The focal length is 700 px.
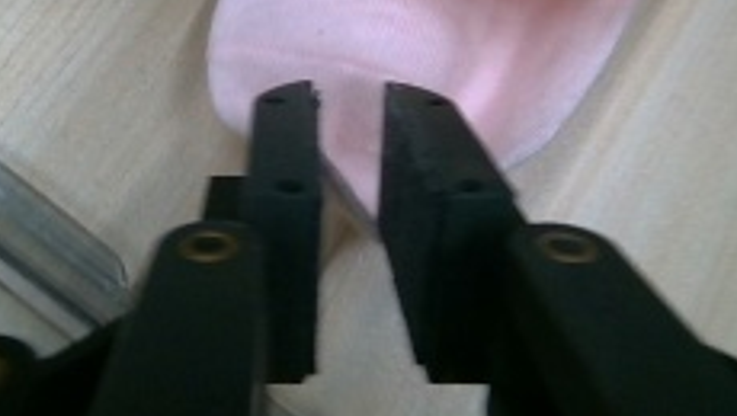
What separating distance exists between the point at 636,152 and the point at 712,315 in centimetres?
3.5

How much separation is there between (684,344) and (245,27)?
83 mm

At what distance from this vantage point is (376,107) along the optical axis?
0.389 ft

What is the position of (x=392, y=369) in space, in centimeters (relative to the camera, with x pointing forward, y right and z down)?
(13.0, 0.4, 2.9)

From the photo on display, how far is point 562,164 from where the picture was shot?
141mm

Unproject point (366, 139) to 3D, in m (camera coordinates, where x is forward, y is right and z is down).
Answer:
(0.118, -0.001, -0.012)

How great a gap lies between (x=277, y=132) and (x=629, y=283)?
46 millimetres

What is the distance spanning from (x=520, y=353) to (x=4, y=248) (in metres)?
0.090

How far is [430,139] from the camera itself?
0.093m

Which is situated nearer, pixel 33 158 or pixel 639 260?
pixel 33 158

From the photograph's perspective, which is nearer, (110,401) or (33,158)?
(110,401)

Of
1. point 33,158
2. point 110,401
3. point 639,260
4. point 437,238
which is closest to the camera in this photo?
point 110,401

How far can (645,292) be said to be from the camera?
0.071 meters

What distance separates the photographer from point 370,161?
0.117 meters

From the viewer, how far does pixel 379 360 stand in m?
0.130

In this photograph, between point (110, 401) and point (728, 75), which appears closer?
point (110, 401)

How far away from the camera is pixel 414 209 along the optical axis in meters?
0.089

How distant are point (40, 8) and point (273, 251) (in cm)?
7.9

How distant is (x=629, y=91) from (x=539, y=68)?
0.087 ft

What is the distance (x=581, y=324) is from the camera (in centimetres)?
6.6

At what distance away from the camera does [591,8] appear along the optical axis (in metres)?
0.132

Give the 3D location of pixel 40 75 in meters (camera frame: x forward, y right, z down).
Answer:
(0.122, -0.061, -0.024)

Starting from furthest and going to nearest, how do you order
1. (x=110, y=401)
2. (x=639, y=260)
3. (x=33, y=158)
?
1. (x=639, y=260)
2. (x=33, y=158)
3. (x=110, y=401)
